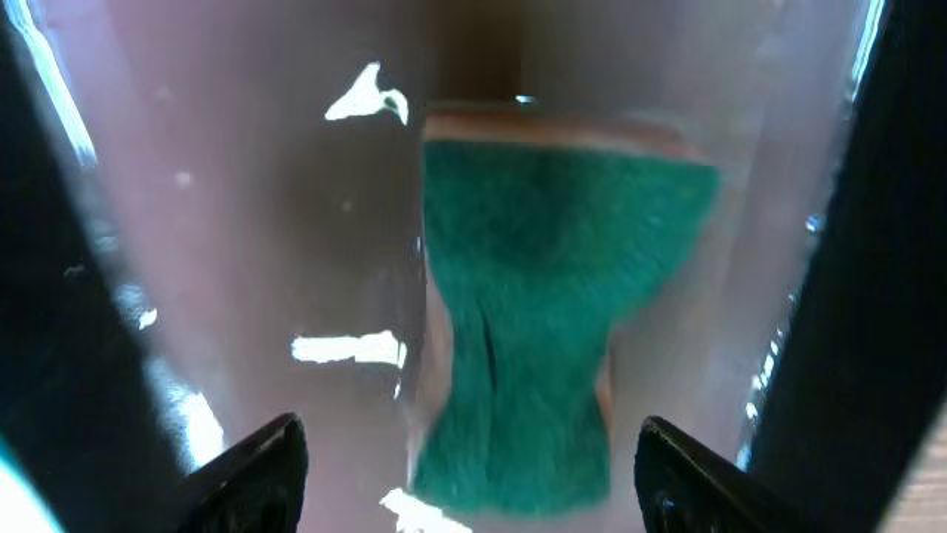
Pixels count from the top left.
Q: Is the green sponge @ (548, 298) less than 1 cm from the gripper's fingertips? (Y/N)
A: N
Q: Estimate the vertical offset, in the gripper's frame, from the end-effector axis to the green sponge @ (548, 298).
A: up: 2.7 cm
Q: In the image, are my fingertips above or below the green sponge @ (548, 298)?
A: below
